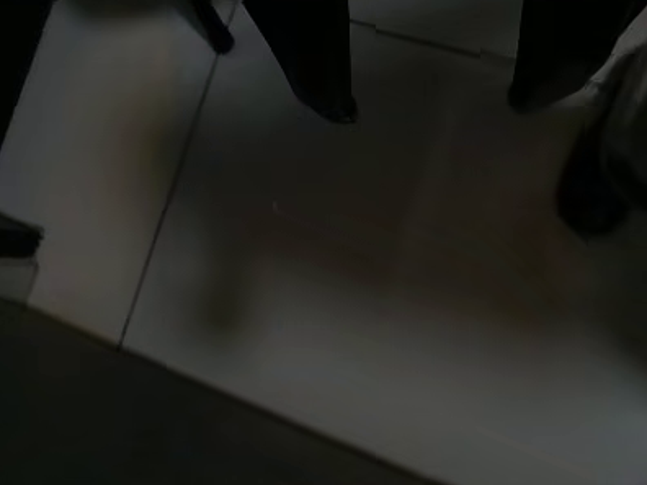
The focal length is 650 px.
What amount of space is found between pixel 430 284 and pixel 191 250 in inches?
10.17

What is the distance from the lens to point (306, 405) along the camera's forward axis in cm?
65.0

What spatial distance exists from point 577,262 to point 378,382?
21.9cm

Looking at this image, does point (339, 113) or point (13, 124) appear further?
point (13, 124)

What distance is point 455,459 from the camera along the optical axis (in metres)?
0.603

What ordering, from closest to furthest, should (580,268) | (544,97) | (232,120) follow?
(544,97) → (580,268) → (232,120)

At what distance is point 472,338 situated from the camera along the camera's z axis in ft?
1.982

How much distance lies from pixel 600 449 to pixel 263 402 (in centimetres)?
31.9

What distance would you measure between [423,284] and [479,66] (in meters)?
0.220

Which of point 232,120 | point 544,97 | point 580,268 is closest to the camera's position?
point 544,97

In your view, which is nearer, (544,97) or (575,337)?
(544,97)

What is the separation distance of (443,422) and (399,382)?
0.177 feet

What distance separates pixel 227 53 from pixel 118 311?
305mm

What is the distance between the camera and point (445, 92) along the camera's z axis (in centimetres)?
62.3

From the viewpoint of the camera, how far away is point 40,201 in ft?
2.526

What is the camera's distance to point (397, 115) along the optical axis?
638 millimetres

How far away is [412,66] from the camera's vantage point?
2.084ft

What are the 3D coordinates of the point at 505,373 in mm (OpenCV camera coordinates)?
(167, 120, 594)

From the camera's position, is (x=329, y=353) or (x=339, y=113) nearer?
(x=339, y=113)

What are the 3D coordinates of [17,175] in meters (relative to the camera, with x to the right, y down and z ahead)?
(-0.358, -0.080, 0.784)

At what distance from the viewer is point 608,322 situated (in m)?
0.569

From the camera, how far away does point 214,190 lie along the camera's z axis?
0.702 m

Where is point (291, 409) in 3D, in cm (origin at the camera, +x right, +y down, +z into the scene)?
(-3.0, 16.3, 65.4)
